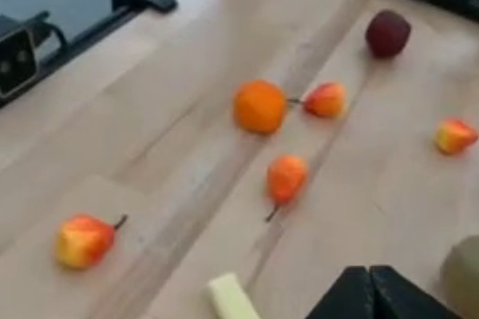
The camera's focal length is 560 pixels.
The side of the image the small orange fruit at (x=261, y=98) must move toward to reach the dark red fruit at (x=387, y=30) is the right.
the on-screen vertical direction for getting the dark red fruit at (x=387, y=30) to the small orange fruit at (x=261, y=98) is down
